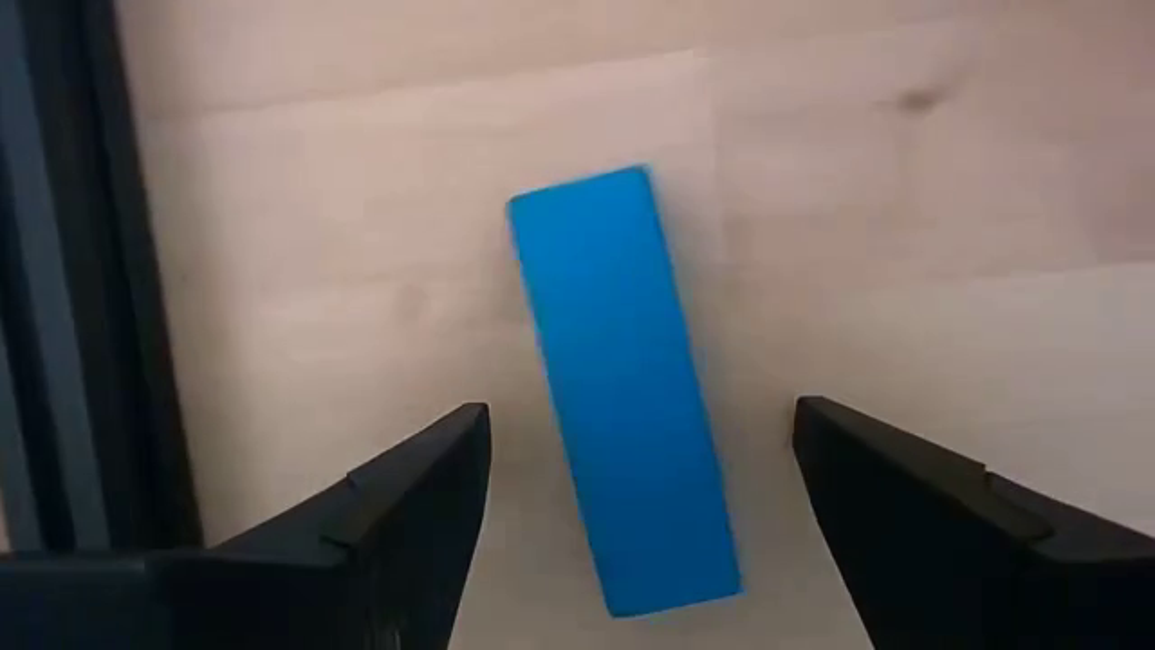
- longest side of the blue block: 3 inches
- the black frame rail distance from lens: 4 inches
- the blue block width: 1 inch
